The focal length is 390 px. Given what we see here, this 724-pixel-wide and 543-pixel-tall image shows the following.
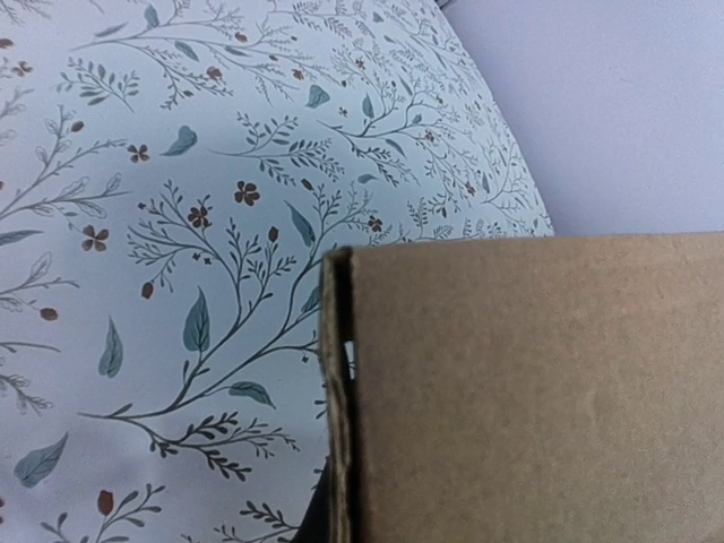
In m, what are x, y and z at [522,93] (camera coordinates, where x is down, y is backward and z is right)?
(-0.323, -0.630, 0.306)

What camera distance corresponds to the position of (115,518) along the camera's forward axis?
0.12m

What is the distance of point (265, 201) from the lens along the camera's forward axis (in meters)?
0.23

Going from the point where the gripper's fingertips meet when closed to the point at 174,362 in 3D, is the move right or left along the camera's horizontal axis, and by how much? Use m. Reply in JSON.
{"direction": "left", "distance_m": 0.087}

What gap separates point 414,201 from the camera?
332 millimetres

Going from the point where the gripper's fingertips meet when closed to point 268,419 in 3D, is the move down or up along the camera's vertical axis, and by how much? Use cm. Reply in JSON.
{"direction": "down", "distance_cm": 2.7}

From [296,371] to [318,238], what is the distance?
0.09 meters

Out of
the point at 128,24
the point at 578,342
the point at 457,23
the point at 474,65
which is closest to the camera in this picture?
the point at 578,342

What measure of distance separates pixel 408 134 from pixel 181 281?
10.70 inches

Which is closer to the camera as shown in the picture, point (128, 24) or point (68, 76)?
point (68, 76)

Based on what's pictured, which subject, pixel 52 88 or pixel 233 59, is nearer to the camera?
pixel 52 88

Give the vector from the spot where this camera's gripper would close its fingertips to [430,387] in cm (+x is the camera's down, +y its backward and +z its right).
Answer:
(-3.6, 4.3, 0.9)

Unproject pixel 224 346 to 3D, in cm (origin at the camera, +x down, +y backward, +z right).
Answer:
(4.0, -18.3, -6.7)

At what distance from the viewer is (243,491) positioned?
0.16m

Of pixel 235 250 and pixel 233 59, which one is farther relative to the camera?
pixel 233 59

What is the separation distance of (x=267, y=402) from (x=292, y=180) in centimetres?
14.0

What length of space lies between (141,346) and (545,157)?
2.257ft

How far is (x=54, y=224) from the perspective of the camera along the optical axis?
5.53 inches

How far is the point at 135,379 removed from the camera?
0.15 meters

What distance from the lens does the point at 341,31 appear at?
35.0cm

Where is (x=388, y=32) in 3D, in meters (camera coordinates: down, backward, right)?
(-0.293, -0.423, 0.038)

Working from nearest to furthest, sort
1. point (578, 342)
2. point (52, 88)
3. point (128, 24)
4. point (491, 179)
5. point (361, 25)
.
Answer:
point (578, 342), point (52, 88), point (128, 24), point (361, 25), point (491, 179)

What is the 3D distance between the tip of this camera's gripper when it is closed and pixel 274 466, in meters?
0.11

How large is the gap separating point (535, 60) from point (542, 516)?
757mm

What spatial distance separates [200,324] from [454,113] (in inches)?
16.27

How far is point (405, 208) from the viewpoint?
0.32 m

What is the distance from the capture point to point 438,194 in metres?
0.36
